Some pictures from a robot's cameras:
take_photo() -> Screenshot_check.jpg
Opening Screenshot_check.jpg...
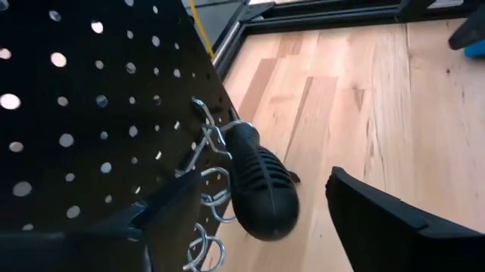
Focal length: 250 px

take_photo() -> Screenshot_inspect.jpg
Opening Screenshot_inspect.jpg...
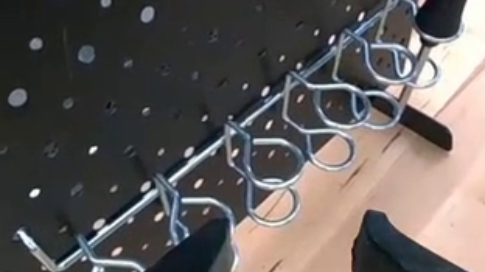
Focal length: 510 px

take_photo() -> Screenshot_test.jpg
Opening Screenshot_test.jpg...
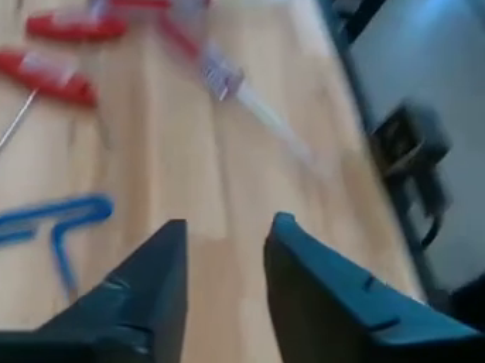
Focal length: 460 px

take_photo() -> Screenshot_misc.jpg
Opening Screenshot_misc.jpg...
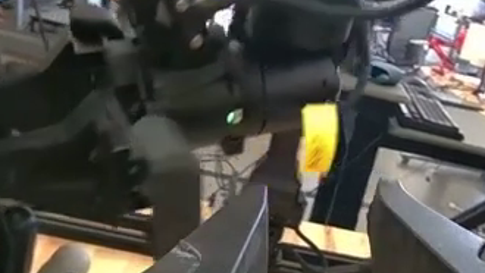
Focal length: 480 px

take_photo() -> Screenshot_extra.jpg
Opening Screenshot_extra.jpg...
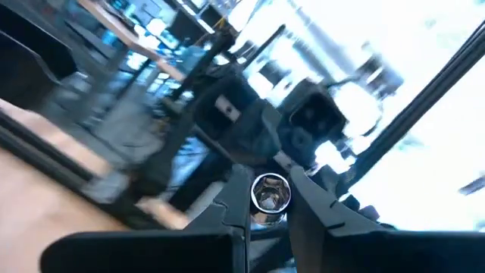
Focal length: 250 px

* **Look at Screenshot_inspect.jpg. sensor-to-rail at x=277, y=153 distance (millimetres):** 288
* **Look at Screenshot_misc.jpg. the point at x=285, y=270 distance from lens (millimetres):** 679
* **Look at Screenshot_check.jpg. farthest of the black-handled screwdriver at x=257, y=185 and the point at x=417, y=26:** point at x=417, y=26
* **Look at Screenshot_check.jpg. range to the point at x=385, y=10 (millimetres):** 383
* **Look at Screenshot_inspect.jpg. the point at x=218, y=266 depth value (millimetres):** 83
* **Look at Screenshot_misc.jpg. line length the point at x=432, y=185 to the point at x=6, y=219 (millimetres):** 3041
